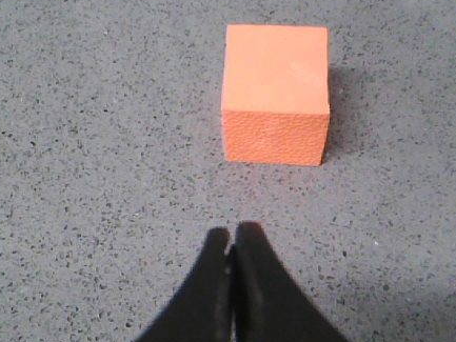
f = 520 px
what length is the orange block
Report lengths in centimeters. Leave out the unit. 8.2
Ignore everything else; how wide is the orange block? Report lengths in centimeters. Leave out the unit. 5.6
